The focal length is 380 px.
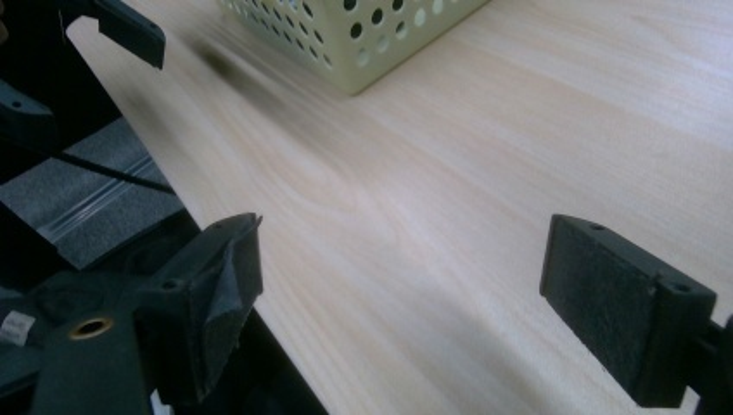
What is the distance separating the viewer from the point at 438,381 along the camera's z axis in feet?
0.44

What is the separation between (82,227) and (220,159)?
1.18 m

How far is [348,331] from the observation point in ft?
0.50

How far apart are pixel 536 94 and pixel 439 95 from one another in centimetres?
5.1

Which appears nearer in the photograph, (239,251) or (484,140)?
(239,251)

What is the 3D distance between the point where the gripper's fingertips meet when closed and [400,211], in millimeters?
66

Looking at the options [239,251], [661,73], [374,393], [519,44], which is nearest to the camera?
[239,251]

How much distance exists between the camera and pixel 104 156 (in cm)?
117.4

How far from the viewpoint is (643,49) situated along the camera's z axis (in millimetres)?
200

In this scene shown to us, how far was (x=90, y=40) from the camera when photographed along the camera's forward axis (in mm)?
357

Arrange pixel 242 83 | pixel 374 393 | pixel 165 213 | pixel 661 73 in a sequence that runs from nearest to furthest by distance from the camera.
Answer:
pixel 374 393
pixel 661 73
pixel 242 83
pixel 165 213

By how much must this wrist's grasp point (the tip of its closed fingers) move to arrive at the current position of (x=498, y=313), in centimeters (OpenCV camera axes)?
(4.2, 3.4, 3.0)

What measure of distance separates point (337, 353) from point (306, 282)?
35 millimetres

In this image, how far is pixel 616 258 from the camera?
73mm

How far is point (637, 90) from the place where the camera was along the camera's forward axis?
0.19 metres

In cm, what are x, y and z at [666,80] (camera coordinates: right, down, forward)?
(15.0, -6.3, 18.6)

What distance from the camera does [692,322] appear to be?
0.06 m

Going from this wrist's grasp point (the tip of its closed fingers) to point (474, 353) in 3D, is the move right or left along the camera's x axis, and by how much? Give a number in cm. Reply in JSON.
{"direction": "right", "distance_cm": 3.1}

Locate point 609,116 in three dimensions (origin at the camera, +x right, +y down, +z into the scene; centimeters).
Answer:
(11.8, -4.4, 18.1)

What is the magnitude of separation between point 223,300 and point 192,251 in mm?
12

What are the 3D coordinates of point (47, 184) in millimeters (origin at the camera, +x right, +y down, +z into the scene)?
(-1079, -78, 1265)

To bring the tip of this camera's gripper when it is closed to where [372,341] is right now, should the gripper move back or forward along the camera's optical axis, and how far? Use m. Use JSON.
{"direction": "forward", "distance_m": 0.035}

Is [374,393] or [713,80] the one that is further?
[713,80]

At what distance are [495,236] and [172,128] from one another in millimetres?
217

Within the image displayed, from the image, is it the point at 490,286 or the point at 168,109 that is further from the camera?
the point at 168,109

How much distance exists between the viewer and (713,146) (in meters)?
0.16

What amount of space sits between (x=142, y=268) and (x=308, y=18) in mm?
279
